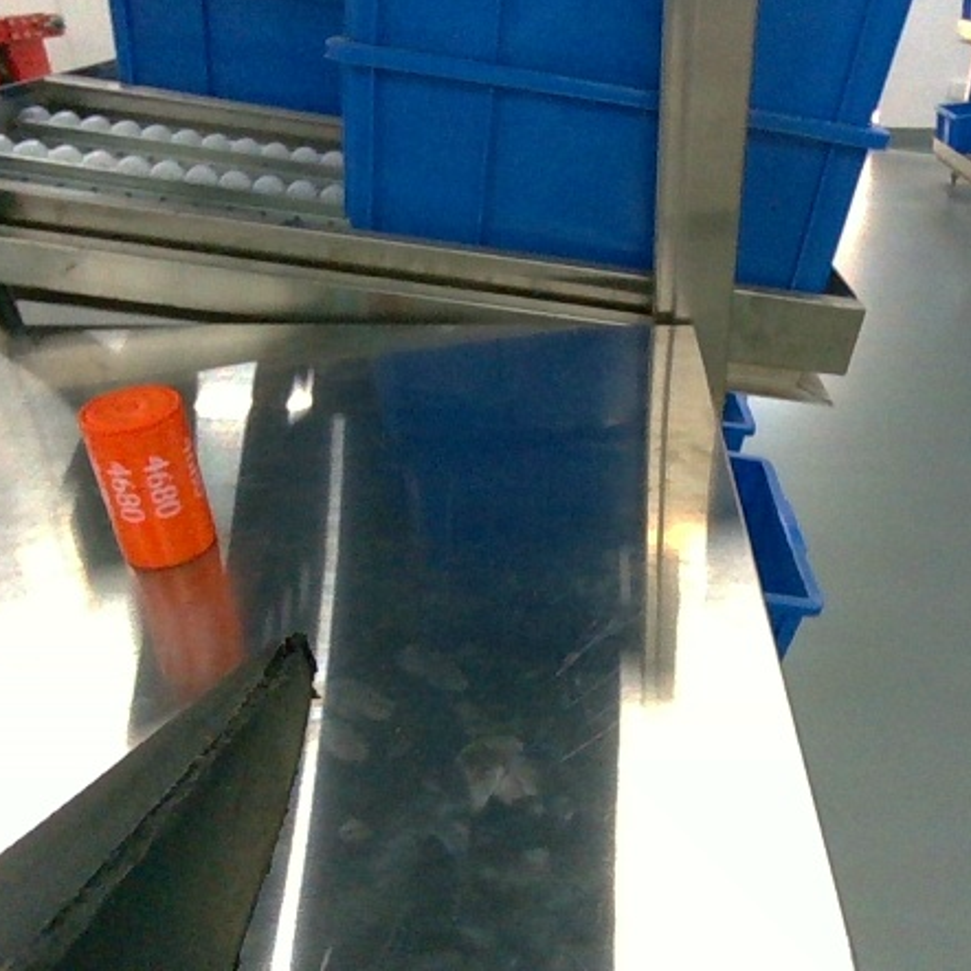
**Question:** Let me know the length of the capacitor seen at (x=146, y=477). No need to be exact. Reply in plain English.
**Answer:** I make the capacitor seen at (x=146, y=477) about 10 centimeters.

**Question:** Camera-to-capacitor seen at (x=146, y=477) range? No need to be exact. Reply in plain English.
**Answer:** 42 centimeters.

